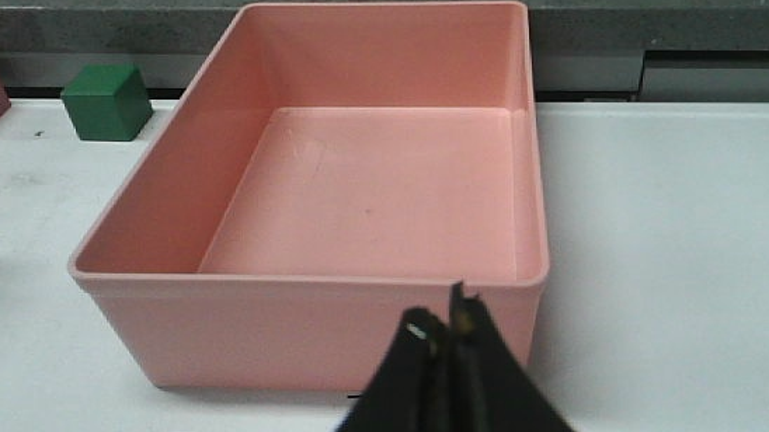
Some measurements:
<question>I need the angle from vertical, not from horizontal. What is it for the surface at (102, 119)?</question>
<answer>1°</answer>
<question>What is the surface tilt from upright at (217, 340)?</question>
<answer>3°</answer>
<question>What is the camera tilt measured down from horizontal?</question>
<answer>42°</answer>
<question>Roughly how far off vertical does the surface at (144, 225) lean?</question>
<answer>3°</answer>
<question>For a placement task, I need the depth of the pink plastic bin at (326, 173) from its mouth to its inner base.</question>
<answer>0.098 m</answer>
